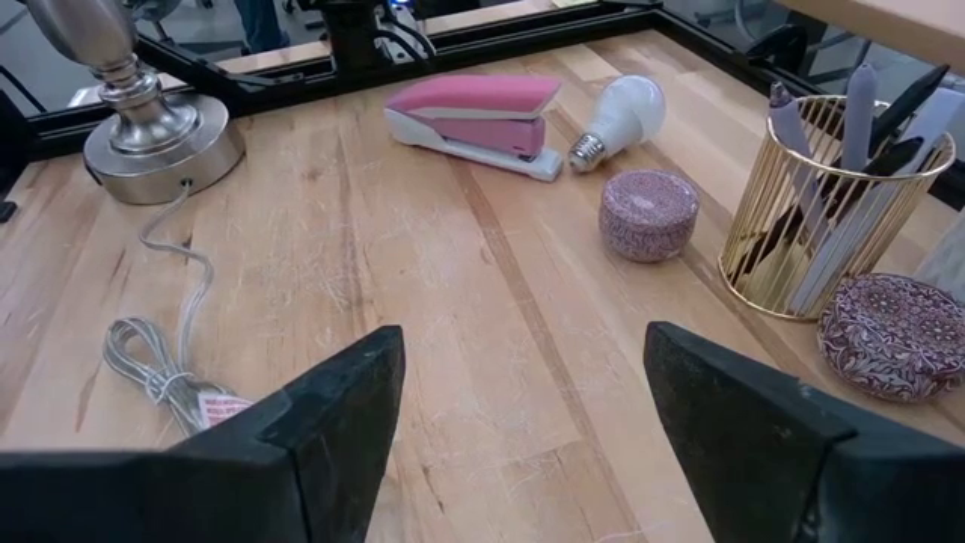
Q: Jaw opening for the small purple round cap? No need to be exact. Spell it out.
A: six centimetres
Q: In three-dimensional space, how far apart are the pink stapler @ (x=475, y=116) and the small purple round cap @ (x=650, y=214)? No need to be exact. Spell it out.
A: sixteen centimetres
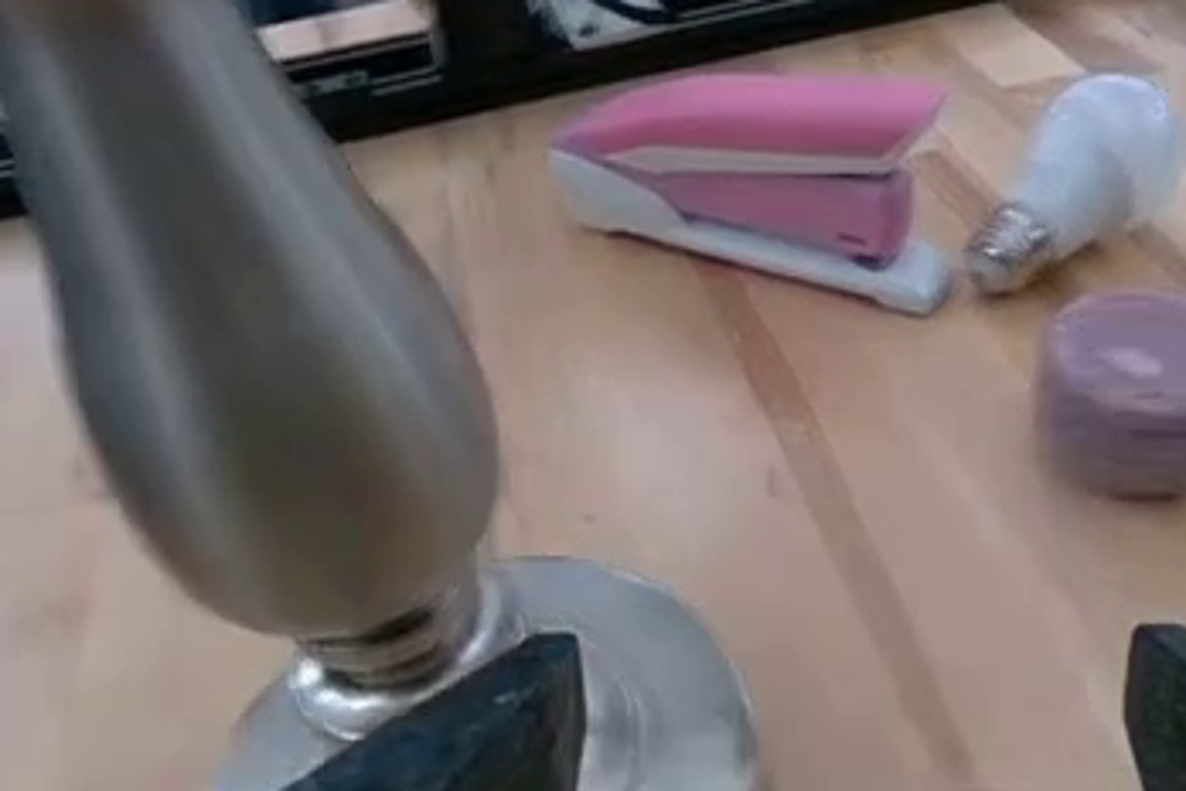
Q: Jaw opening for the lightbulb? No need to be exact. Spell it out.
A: five centimetres
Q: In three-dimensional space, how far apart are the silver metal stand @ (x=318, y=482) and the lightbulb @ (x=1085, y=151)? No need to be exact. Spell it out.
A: thirty-one centimetres
